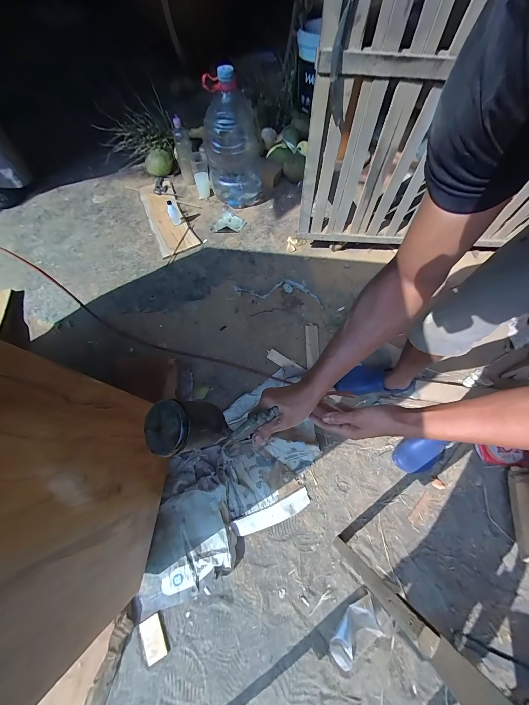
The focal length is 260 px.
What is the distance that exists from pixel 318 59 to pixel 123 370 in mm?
1040

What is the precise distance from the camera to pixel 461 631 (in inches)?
28.02

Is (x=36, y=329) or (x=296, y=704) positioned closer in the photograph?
(x=296, y=704)

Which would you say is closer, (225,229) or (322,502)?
(322,502)

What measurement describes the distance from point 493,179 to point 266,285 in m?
0.902

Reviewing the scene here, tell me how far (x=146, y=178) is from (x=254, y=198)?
0.624 m

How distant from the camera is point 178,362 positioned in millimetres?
1020

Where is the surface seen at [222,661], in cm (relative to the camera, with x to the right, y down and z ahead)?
(-11.2, 81.9, 69.1)

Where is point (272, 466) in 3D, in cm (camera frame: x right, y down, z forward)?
(2.6, 38.5, 88.3)

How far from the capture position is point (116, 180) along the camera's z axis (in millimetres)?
1400

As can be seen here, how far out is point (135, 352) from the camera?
41.40 inches

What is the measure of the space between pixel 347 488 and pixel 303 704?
0.512 metres

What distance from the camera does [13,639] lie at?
1.166ft

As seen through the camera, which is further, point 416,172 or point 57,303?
point 57,303

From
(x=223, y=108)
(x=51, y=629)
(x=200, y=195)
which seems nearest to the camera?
(x=51, y=629)

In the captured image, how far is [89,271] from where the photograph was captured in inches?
44.04

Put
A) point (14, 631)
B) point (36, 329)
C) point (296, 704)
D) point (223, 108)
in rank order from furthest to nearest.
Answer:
point (36, 329), point (223, 108), point (296, 704), point (14, 631)

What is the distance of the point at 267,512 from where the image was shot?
0.841 meters

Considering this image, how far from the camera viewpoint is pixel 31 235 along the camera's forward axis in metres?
1.220

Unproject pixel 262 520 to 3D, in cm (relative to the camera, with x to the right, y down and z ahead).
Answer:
(-0.6, 53.4, 82.9)

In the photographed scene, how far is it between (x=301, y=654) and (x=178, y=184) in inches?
74.38

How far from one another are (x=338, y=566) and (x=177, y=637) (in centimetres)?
48.3

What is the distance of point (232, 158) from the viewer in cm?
111.8
